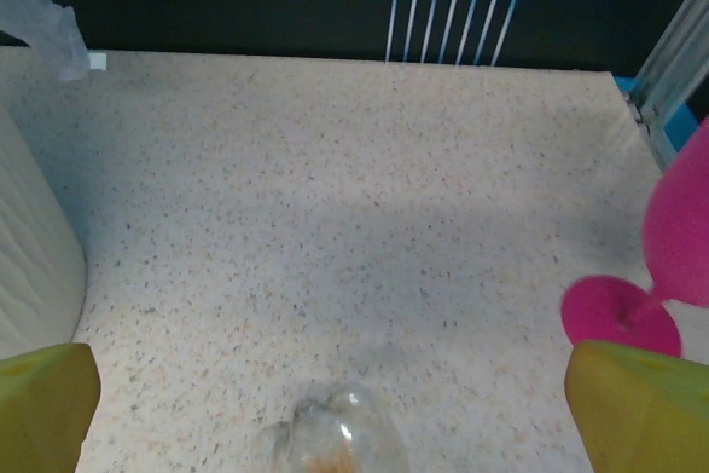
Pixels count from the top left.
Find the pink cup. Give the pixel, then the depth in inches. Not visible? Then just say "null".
(661,247), 9.1 inches
